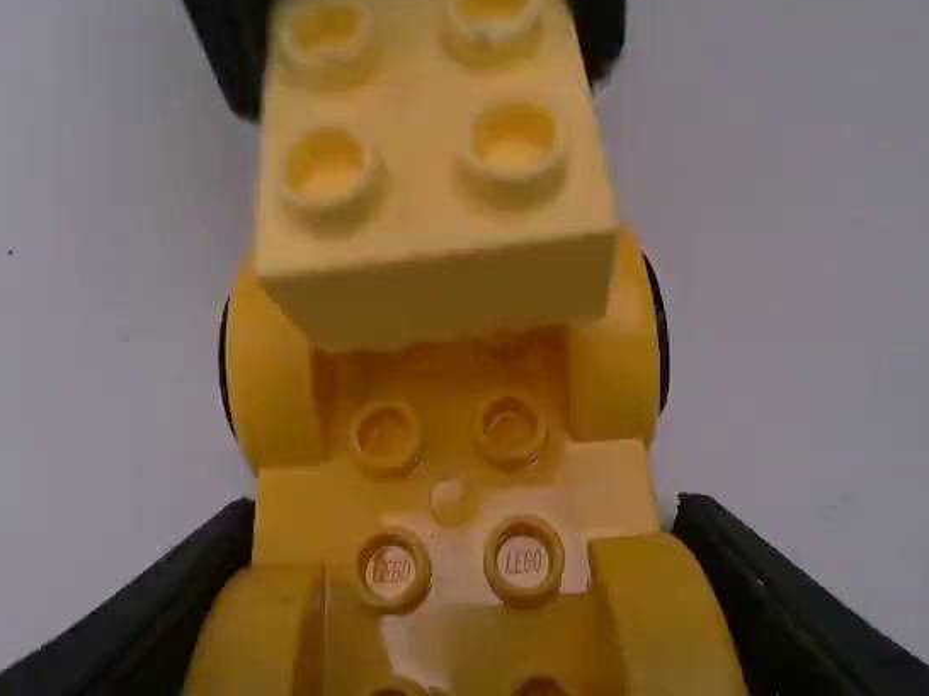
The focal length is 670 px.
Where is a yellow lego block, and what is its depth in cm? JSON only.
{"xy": [434, 206], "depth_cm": 5.9}
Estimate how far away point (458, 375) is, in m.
0.09
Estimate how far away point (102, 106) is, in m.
0.15
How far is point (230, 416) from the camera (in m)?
0.09
